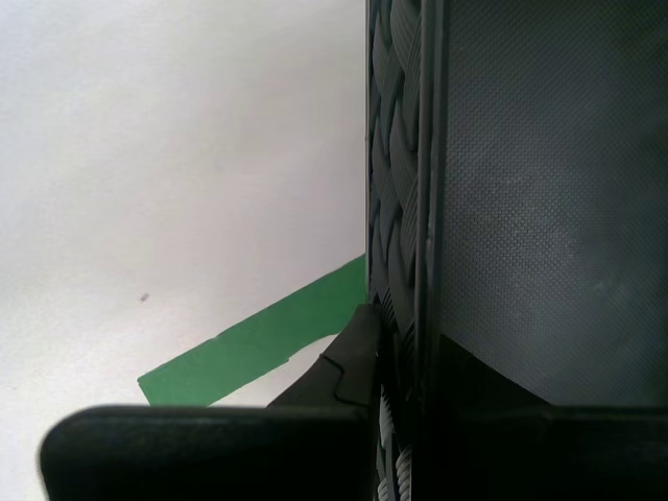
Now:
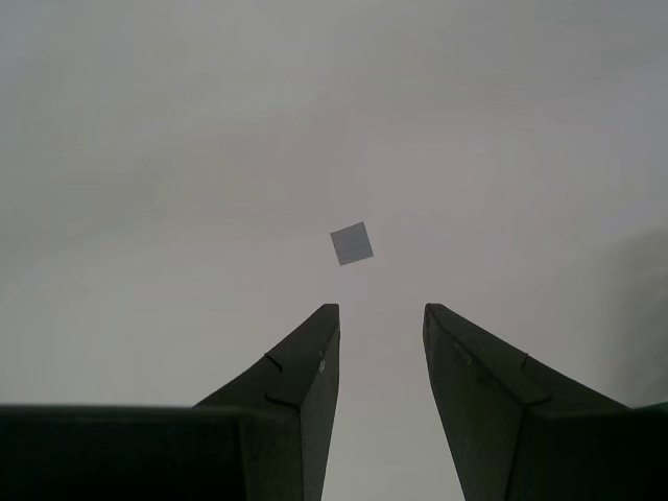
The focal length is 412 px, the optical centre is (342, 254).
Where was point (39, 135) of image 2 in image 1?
out of view
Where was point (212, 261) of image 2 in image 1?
out of view
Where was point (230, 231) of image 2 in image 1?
out of view
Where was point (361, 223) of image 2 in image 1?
out of view
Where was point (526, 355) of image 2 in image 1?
on the gripper
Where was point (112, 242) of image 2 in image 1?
out of view
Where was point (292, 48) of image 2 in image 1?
out of view
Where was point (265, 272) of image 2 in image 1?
out of view
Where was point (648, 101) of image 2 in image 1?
out of view
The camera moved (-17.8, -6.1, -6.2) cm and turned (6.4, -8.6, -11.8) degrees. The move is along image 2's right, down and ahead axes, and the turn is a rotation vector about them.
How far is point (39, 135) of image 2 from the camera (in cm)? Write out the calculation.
Match in image 1: out of view, so can't triangulate
Depth: about 29.0 cm
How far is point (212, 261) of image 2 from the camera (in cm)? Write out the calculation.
Match in image 1: out of view, so can't triangulate
Depth: about 27.2 cm
